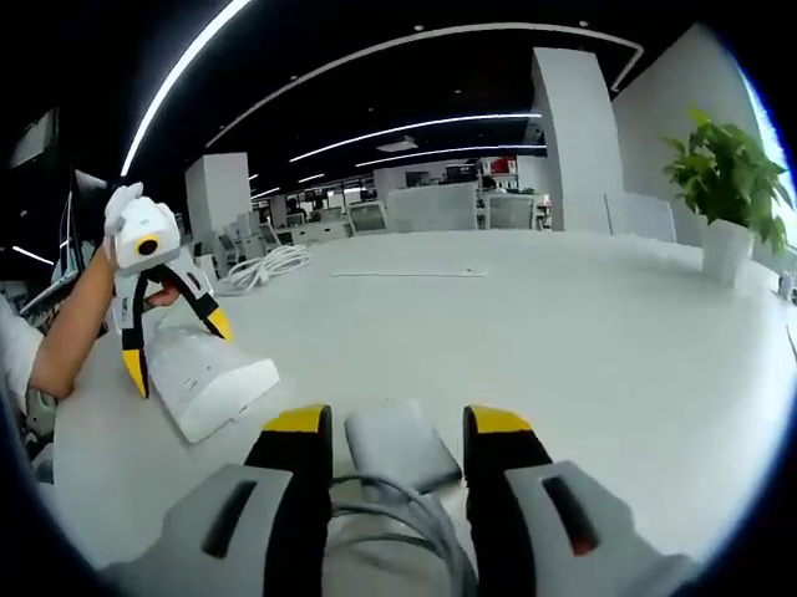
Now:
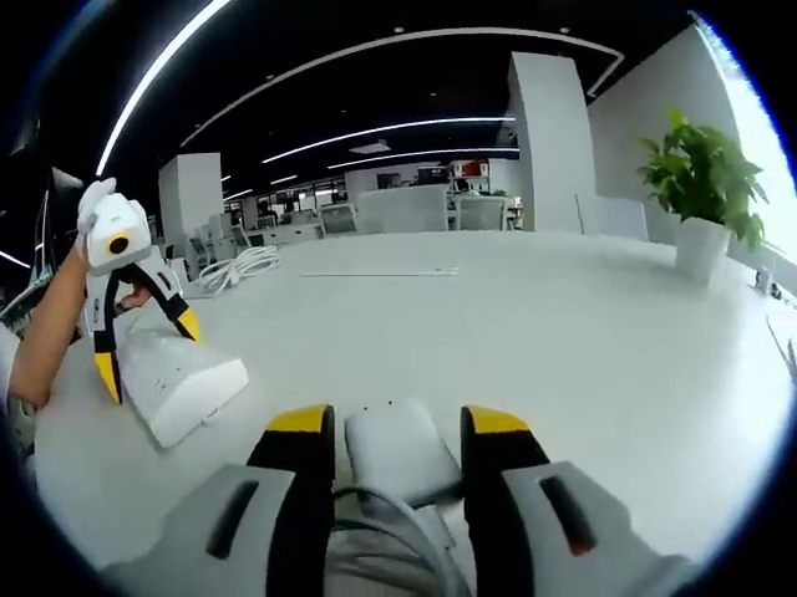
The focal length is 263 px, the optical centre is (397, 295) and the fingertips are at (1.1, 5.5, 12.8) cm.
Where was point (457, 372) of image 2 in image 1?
[475, 373]
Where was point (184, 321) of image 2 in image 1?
[214, 320]
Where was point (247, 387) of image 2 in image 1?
[277, 385]
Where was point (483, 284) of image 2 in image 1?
[510, 285]
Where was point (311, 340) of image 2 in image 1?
[340, 340]
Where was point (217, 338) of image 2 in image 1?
[246, 337]
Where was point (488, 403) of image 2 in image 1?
[492, 403]
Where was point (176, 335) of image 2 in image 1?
[205, 333]
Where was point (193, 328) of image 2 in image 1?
[223, 327]
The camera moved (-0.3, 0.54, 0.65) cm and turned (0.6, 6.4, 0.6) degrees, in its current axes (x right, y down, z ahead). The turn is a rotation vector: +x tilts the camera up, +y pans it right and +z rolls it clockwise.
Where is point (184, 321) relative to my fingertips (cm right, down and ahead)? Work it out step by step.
Same point in image 1: (214, 320)
Lens distortion: too large to triangulate
Depth ≈ 19.6 cm
Right of the camera ≈ -21.1 cm
Down from the camera ≈ 2.6 cm
From the fingertips = (right, down, depth) - fingertips = (-21.1, 2.6, 19.6) - (1.1, 5.5, 12.8) = (-22.2, -2.9, 6.8) cm
Between the fingers? no
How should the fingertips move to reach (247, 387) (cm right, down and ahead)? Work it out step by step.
Same point in image 1: (277, 385)
Lens distortion: too large to triangulate
Depth ≈ 16.9 cm
Right of the camera ≈ -11.6 cm
Down from the camera ≈ 7.1 cm
From the fingertips = (right, down, depth) - fingertips = (-11.6, 7.1, 16.9) - (1.1, 5.5, 12.8) = (-12.7, 1.6, 4.1) cm
Between the fingers? no
